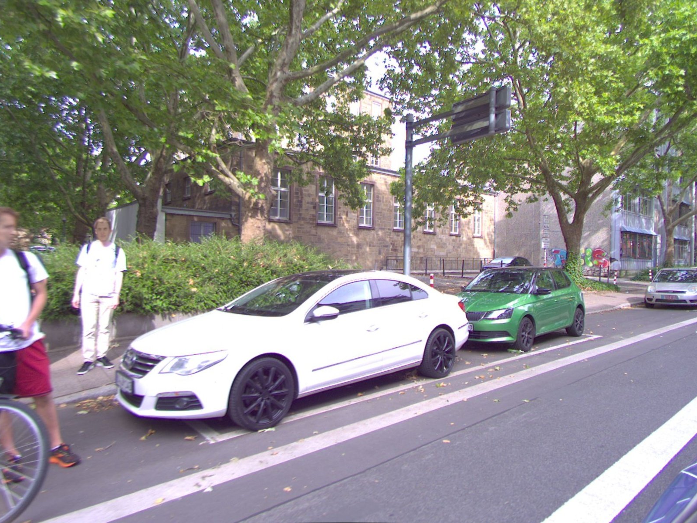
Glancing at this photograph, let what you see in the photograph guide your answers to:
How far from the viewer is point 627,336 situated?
8.68m

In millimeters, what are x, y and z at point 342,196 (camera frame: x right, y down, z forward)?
(-410, -4282, 29618)

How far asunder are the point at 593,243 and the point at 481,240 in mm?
9190

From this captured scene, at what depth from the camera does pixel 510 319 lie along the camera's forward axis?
7.27m

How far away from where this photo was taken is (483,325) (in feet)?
24.1

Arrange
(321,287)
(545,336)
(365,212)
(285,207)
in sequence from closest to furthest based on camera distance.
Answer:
(321,287) < (545,336) < (285,207) < (365,212)

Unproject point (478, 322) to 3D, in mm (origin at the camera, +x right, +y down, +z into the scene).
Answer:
(2206, 999, 7381)

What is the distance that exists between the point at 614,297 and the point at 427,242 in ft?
62.3

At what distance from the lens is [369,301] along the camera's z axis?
201 inches

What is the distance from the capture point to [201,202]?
27.9 metres

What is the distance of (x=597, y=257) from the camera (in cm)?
3558

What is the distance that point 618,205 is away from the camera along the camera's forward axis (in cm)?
3453

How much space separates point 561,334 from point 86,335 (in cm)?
875

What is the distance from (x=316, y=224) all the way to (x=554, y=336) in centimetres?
2079

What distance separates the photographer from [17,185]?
30517 mm

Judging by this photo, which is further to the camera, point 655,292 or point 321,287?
point 655,292

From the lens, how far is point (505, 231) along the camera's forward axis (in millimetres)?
42444

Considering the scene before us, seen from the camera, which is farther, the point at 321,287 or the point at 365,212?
the point at 365,212

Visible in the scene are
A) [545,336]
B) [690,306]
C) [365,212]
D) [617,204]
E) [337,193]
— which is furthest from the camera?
[617,204]

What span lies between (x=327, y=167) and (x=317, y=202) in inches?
178

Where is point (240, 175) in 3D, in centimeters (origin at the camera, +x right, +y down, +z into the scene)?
(-213, -163, 848)

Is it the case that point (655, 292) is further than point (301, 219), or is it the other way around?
point (301, 219)

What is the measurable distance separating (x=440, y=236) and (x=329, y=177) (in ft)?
39.7
